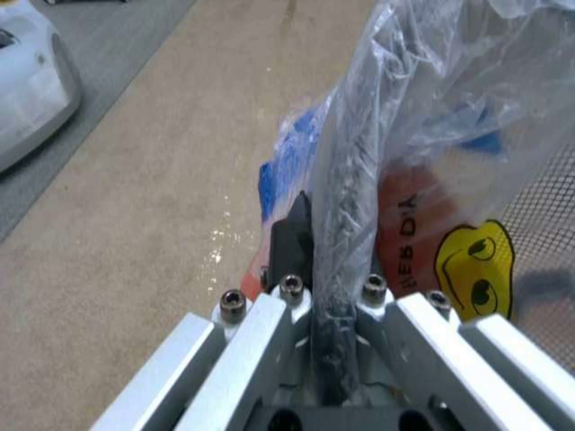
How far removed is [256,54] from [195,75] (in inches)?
9.52

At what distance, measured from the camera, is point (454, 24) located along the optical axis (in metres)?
0.12

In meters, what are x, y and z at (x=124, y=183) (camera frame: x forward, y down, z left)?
(0.781, -0.063, 0.440)

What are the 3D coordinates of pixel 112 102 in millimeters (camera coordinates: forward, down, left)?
(1020, -296, 619)

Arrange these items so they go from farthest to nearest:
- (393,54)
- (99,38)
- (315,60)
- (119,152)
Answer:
(99,38) > (315,60) > (119,152) > (393,54)

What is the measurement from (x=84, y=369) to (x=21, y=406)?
98mm

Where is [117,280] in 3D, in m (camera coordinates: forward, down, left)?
(0.614, 0.105, 0.363)

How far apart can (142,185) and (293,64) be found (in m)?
0.62

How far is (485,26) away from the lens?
0.13m

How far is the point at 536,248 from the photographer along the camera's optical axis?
181 mm

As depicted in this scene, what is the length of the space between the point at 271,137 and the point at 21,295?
63.3 cm

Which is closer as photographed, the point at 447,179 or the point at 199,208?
the point at 447,179

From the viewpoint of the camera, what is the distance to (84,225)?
0.70m

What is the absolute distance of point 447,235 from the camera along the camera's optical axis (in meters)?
0.20

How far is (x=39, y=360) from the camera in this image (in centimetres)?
52.8

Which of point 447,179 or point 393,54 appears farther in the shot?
point 447,179

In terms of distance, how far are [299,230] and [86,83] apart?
4.375 feet

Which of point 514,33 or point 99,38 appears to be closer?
point 514,33

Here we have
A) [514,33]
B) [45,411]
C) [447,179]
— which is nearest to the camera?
[514,33]

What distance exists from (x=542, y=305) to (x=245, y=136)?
76.4 centimetres

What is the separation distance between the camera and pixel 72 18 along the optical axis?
155.5cm

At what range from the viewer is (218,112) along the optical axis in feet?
3.09

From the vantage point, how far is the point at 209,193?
2.431 feet
